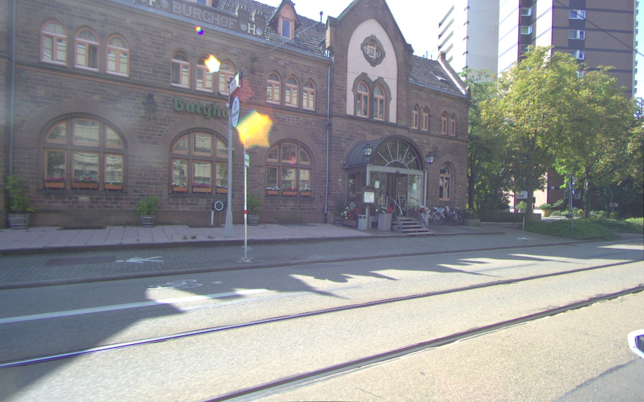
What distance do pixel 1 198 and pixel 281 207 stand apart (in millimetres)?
9657

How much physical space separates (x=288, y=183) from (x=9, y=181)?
10022 millimetres

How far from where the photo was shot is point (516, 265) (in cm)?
840

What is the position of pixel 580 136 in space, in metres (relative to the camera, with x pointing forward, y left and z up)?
(18.58, -14.37, 3.63)

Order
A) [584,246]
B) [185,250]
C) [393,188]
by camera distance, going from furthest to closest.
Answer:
[393,188] → [584,246] → [185,250]

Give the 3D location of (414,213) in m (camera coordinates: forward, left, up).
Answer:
(15.75, -4.27, -0.47)

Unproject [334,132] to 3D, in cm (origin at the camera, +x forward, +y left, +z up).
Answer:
(1651, -51, 341)

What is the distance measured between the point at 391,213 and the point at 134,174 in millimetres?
10722

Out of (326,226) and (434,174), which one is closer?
(326,226)

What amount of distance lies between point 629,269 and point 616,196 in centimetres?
4269

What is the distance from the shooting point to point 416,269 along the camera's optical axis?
7.71 meters

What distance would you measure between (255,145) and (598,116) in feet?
56.8

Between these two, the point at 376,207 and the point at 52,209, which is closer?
the point at 52,209

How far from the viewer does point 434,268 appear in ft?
25.7

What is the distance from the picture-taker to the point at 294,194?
52.5ft

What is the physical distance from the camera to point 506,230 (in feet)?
60.8

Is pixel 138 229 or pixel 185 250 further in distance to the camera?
pixel 138 229

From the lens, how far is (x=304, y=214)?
16.1 m

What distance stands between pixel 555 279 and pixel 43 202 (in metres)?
15.1

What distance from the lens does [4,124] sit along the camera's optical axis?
34.7 feet

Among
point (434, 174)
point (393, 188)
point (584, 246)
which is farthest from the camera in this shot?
point (434, 174)

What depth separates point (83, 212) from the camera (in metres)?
11.7

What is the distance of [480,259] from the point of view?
9529 millimetres
